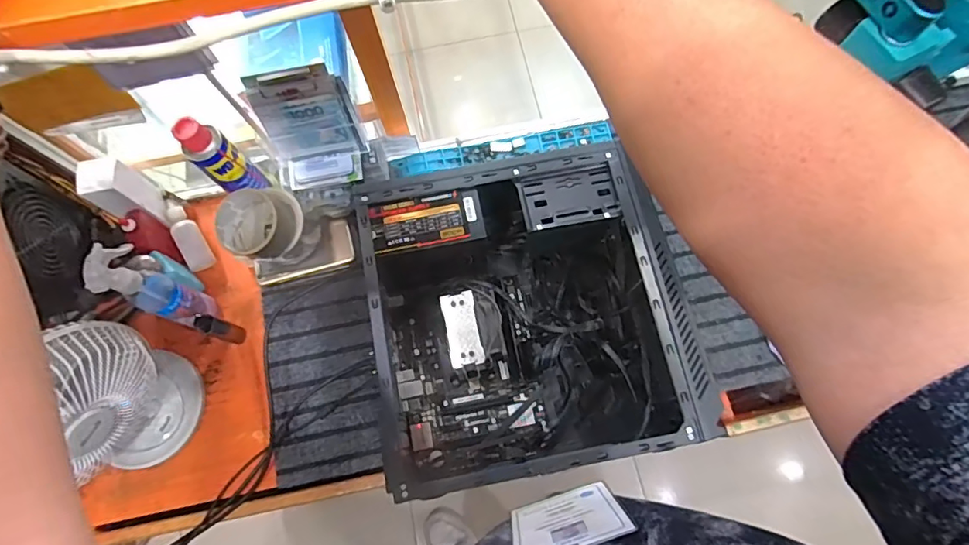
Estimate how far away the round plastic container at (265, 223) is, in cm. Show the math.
Endpoints: (214, 223), (304, 223)
Physical span ≈ 11.7 cm
Span in pixels = 304 − 214 = 90 px
Focal length ≈ 520 px
Depth = focal length × physical span / span in pixels = 520 × 11.7 / 90 = 67.6 cm
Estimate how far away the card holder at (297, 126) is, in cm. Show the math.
Endpoints: (287, 69), (333, 185)
Physical span ≈ 16.0 cm
Span in pixels = √((333 − 287)² + (185 − 69)²) = 125 px
Depth = focal length × physical span / span in pixels = 520 × 16.0 / 125 = 66.6 cm
